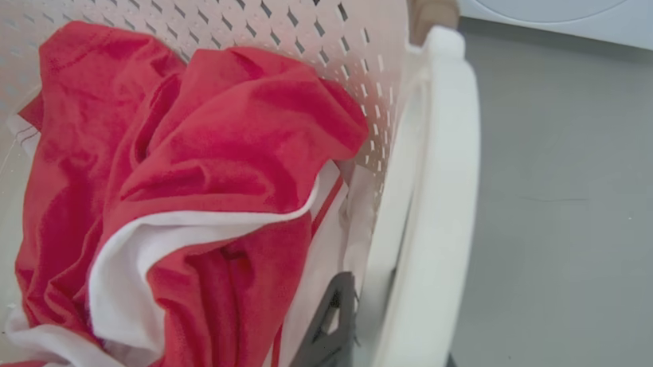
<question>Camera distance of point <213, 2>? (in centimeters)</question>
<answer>19.7 cm.</answer>
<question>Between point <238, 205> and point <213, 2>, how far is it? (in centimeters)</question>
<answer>10.6 cm.</answer>
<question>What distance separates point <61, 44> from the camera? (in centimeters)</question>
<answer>23.0 cm.</answer>
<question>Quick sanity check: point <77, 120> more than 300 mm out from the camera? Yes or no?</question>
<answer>No.</answer>
